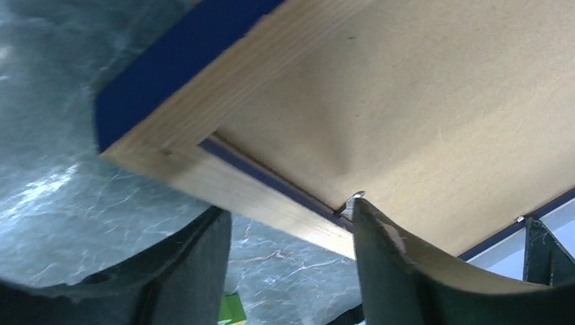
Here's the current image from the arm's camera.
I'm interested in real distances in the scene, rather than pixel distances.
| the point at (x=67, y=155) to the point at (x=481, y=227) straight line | 38.6 cm |
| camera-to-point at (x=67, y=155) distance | 9.8 cm |
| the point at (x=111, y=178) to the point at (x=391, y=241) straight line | 8.5 cm |
